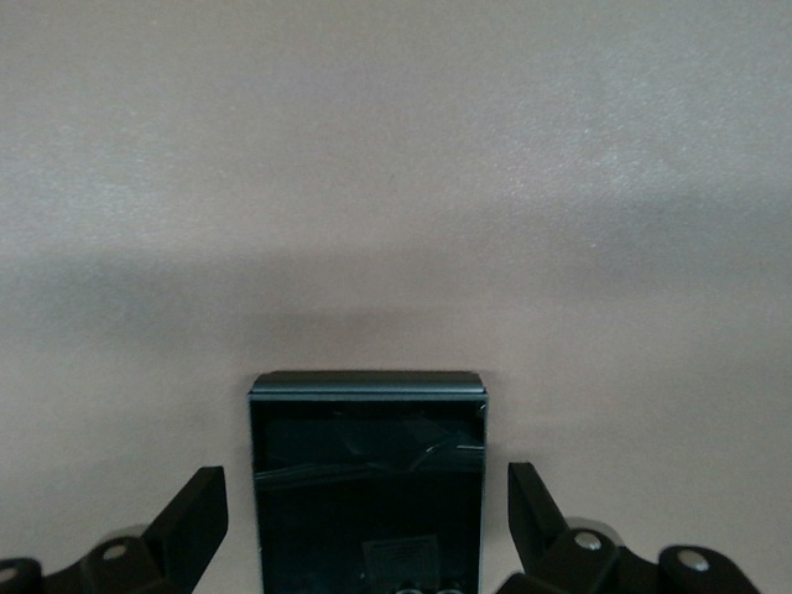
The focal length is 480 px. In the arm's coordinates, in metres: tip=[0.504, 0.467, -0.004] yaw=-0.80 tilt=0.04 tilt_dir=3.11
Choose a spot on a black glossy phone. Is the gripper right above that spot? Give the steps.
Black glossy phone: at (368, 477)
Where the gripper would land: (367, 473)
Offset right in the image ≈ 0.002 m
Offset up in the image ≈ 0.006 m
Image right, in the arm's axes = (cos(yaw), sin(yaw)) = (cos(-0.80), sin(-0.80)) = (0.697, -0.717)
Image up, in the arm's axes = (-sin(yaw), cos(yaw)) = (0.717, 0.697)
Move = offset right × image right + offset up × image up = 0.002 × (0.697, -0.717) + 0.006 × (0.717, 0.697) = (0.006, 0.003) m
New position = tip + move = (0.504, 0.467) + (0.006, 0.003) = (0.510, 0.470) m
Length of the move = √(0.006² + 0.003²) = 0.007 m
Lined up (within 0.02 m)? 0.007 < 0.02, so yes
